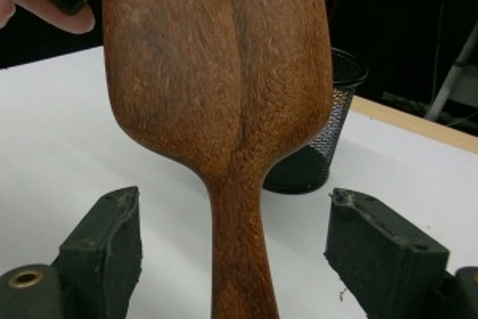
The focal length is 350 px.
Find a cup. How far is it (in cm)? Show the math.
Pixel: (298, 176)
Opposite edges: (288, 193), (358, 59)
Apparent size = √((358 − 288)² + (193 − 59)²) = 151 px
Actual size ≈ 11.5 cm
Distance = focal length × actual size / apparent size = 350 × 11.5 / 151 = 26.7 cm
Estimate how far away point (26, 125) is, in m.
0.351
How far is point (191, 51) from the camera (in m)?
0.117
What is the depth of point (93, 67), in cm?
47.2
